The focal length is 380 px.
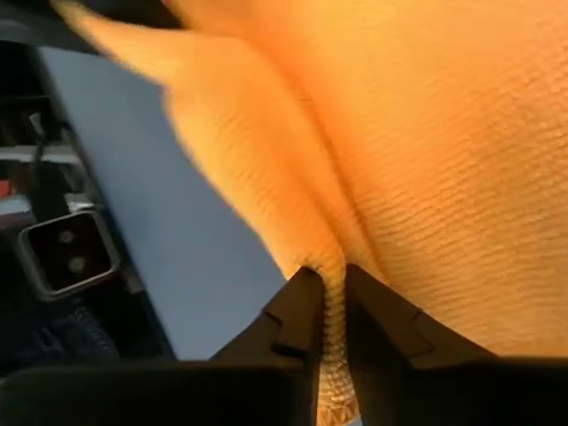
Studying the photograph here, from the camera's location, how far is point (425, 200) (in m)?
0.09

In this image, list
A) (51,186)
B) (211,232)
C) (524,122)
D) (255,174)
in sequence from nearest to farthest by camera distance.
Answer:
(524,122)
(255,174)
(211,232)
(51,186)

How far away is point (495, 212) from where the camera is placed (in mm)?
84

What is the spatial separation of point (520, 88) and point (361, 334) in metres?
0.06

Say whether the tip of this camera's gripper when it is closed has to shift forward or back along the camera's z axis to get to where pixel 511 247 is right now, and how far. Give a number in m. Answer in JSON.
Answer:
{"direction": "back", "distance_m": 0.029}

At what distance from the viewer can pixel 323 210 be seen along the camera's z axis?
10.3cm

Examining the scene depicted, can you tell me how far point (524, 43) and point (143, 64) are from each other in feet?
0.31

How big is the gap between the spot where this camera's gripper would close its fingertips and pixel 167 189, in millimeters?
119

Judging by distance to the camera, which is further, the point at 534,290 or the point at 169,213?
the point at 169,213

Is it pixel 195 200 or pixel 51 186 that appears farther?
pixel 51 186

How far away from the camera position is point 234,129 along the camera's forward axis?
102 millimetres

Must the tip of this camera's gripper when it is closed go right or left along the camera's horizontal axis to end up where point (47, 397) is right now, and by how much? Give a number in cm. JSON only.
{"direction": "left", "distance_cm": 3.5}

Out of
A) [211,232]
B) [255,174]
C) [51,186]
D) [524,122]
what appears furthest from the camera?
[51,186]

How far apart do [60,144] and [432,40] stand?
0.26 m

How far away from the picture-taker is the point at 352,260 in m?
0.10

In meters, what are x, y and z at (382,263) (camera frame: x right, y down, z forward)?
(0.027, 0.014, 0.106)

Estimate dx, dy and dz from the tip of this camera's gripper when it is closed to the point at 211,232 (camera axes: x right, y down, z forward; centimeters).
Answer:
(-4.7, -1.0, 7.1)

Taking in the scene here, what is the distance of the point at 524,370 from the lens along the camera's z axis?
0.04m

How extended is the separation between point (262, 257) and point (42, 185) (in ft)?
0.56

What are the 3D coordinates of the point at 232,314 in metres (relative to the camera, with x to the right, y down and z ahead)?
(-0.025, 0.049, 0.188)

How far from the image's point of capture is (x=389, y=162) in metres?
0.10

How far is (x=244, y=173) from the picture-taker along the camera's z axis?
0.333ft

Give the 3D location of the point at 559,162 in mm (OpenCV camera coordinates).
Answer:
(54, -10, 74)

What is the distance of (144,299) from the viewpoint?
0.862 feet

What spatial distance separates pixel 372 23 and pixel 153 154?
0.14m

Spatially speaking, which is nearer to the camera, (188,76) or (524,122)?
(524,122)
